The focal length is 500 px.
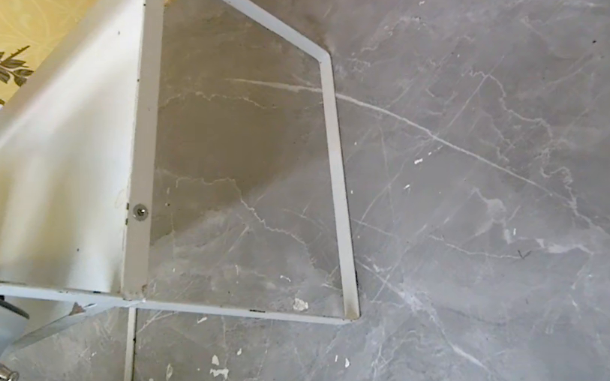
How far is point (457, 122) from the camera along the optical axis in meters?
0.321

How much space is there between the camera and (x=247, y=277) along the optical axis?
429 mm

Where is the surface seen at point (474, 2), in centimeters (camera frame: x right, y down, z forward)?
(11.7, -12.0, 33.2)

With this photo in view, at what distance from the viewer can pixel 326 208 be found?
0.384 m

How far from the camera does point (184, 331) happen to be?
1.540ft

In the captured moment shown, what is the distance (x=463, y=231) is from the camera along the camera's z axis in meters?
0.302

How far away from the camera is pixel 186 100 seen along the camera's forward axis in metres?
0.570

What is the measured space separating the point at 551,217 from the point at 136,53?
243 mm

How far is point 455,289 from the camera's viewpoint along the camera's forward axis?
29.8cm

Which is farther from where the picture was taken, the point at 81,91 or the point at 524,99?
the point at 81,91

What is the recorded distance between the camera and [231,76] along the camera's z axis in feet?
1.700

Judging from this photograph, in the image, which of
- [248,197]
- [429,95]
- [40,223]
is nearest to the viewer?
[40,223]

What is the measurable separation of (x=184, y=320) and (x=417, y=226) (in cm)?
24.9

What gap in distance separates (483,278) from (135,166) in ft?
0.647

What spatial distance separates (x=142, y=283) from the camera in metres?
0.234

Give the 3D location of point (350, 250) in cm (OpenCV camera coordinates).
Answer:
(3.4, 3.9, 35.8)

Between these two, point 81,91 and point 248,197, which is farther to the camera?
point 248,197

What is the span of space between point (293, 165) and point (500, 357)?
0.699 feet

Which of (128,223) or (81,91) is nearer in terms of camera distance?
(128,223)

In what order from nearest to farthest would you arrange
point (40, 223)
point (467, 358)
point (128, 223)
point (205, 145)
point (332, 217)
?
point (128, 223), point (467, 358), point (40, 223), point (332, 217), point (205, 145)

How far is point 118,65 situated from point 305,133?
165 millimetres

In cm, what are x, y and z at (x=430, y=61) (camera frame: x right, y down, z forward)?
(9.0, -8.6, 34.6)

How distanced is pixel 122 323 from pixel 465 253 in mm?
387
